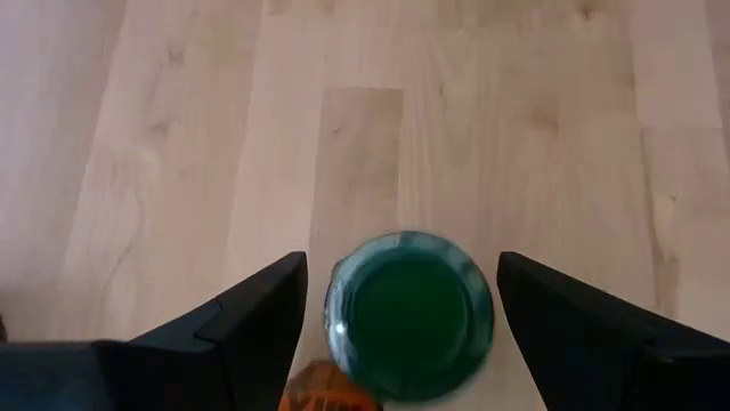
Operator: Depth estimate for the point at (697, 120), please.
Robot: 213 mm
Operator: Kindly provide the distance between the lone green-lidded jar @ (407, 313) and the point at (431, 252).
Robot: 17 mm
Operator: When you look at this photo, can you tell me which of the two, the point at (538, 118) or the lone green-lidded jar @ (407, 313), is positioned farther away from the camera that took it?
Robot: the point at (538, 118)
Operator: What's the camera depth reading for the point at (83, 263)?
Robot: 208 mm
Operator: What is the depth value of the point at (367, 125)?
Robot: 220 mm
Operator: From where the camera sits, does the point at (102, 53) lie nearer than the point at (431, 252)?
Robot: no
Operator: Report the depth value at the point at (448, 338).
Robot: 92 mm
